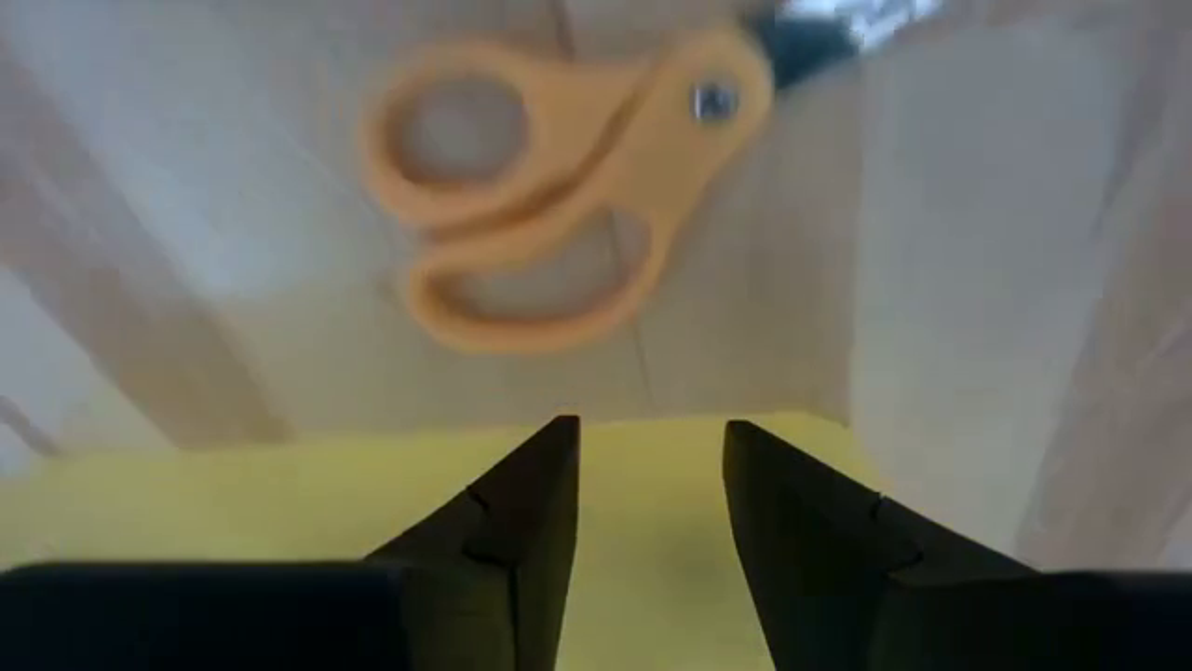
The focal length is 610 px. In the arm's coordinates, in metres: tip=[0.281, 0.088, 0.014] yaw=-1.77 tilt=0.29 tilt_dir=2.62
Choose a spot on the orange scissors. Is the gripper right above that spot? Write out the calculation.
Orange scissors: at (639, 127)
Going straight down, the gripper lands at: (658, 349)
Gap right in the image ≈ -0.007 m
Gap up in the image ≈ 0.048 m
Image right, in the arm's axes = (cos(yaw), sin(yaw)) = (cos(-1.77), sin(-1.77)) = (-0.198, -0.980)
Image up, in the arm's axes = (-sin(yaw), cos(yaw)) = (0.980, -0.198)
Move = gap right × image right + gap up × image up = -0.007 × (-0.198, -0.980) + 0.048 × (0.980, -0.198) = (0.048, -0.003) m
New position = tip + move = (0.281, 0.088) + (0.048, -0.003) = (0.329, 0.085) m
Distance to move = √(0.048² + (-0.003)²) = 0.048 m
Lined up (within 0.02 m)? 0.048 ≥ 0.02, so no
